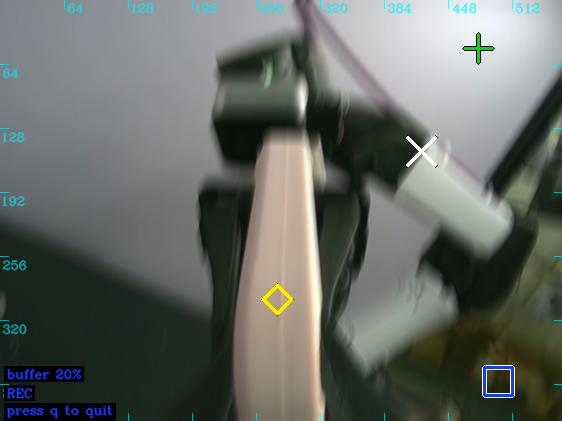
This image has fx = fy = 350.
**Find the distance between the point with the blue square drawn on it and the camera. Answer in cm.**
I'd say 301.8 centimeters.

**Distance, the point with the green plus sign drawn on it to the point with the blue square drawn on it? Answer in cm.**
It's about 338.8 centimeters.

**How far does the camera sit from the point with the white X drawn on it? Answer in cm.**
Approximately 29.2 centimeters.

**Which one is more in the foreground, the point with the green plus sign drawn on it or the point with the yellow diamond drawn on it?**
The point with the yellow diamond drawn on it, I think.

